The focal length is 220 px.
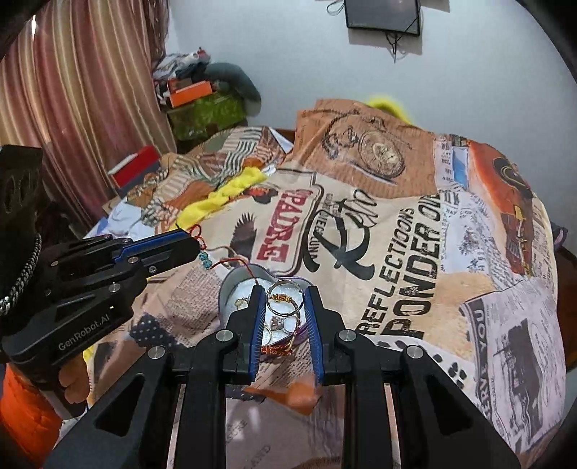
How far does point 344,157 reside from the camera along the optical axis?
466mm

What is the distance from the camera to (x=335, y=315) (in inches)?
3.78

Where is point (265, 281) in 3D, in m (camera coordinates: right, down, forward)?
(-0.017, 0.046, 0.238)

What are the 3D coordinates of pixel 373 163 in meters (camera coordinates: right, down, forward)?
(0.215, -0.175, 0.468)

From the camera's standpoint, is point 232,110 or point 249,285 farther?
point 232,110

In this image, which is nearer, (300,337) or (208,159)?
(300,337)

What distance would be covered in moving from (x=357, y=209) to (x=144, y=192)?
774 millimetres

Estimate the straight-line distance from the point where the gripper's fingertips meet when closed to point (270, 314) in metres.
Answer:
0.085

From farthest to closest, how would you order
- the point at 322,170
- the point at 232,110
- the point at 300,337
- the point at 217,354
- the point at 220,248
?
the point at 232,110
the point at 322,170
the point at 220,248
the point at 300,337
the point at 217,354

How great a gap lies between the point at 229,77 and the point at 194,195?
3.440 ft

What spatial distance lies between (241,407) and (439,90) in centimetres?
145.0

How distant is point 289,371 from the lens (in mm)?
174

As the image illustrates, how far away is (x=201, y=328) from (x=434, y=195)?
0.410 m

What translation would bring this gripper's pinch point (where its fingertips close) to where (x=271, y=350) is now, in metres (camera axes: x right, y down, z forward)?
(-0.009, 0.056, 0.039)

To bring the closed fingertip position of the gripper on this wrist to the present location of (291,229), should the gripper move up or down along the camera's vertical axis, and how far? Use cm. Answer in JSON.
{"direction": "up", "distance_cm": 4.8}

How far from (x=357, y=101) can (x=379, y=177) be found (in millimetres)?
315

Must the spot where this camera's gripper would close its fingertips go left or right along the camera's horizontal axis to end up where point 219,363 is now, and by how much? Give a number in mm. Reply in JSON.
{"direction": "left", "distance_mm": 22}

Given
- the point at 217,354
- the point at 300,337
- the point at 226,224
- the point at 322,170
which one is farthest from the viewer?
the point at 322,170

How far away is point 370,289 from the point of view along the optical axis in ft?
0.750

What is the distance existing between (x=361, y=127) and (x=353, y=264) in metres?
0.402

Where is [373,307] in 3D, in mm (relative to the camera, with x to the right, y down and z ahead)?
(99, 73, 216)

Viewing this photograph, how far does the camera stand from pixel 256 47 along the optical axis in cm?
111.4

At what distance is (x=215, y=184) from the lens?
0.795 m

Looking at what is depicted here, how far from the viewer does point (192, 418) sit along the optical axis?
0.041 meters

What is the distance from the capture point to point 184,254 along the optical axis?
13.9cm

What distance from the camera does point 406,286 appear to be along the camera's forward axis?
220mm

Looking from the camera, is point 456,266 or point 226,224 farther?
point 226,224
